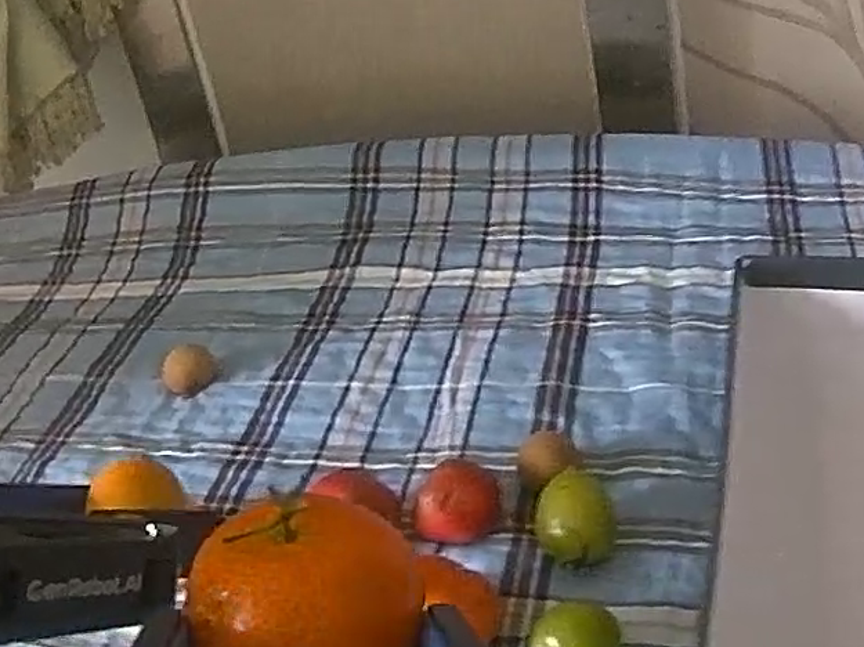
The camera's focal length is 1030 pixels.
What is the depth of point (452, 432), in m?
0.41
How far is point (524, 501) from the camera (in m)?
0.37
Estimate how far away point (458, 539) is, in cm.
35.3
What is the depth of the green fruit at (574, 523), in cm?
34.3
